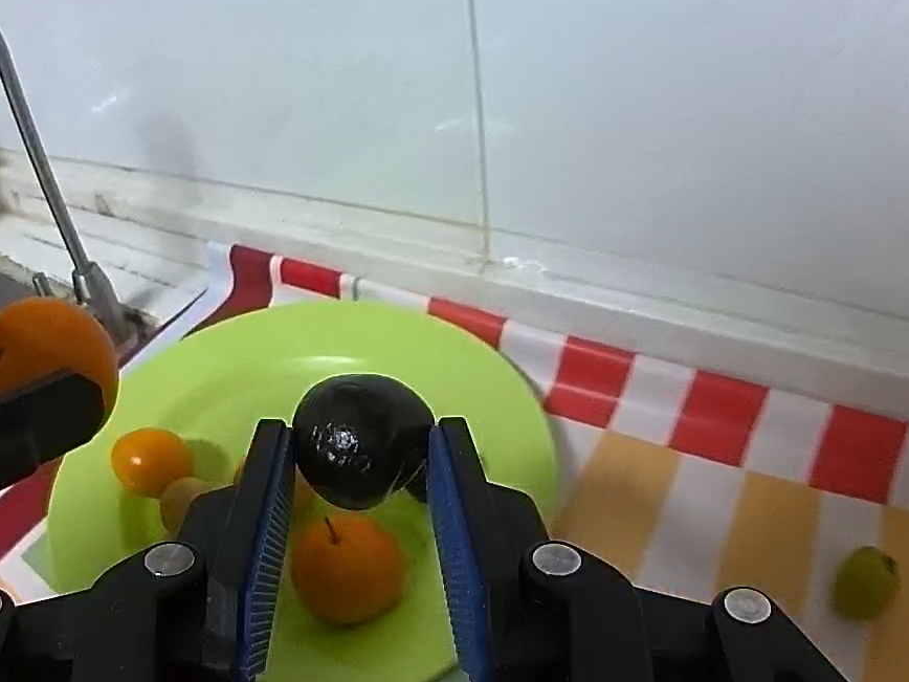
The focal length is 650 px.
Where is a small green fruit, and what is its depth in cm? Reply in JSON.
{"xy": [865, 586], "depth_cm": 15.8}
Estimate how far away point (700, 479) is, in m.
0.24
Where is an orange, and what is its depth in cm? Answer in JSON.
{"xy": [348, 562], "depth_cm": 19.8}
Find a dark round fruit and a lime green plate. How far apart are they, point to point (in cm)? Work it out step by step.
Dark round fruit: pixel (359, 430), depth ≈ 11.6 cm
Lime green plate: pixel (248, 368), depth ≈ 32.5 cm
Offset across the image ≈ 6.2 cm
Depth offset = 32.5 - 11.6 = 20.9 cm
Total distance = √(offset across the image² + depth offset²) = √(6.2² + 20.9²) = 21.8 cm
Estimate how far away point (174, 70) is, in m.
0.37
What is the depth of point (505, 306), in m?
0.31
